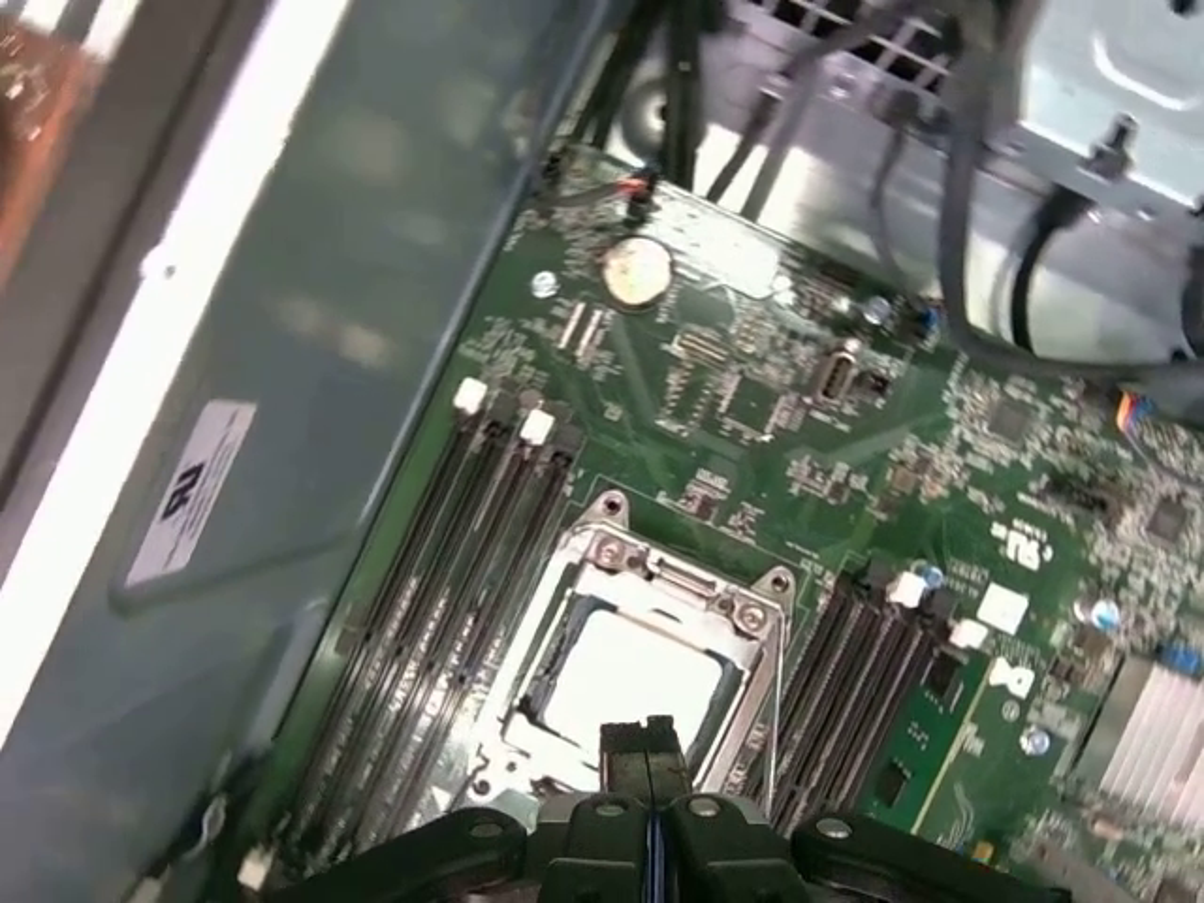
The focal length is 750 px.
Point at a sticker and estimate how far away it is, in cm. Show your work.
Location: (190, 493)
Edges: (153, 578), (232, 401)
Size in the image = sqrt((232 - 153)^2 + (578 - 401)^2) = 194 px
Physical size ≈ 3.0 cm
Distance from the camera = focal length * physical size / size in the image = 750 * 3.0 / 194 = 11.6 cm
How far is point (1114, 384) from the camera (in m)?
0.216
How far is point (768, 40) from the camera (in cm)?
23.9
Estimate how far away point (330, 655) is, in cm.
22.3
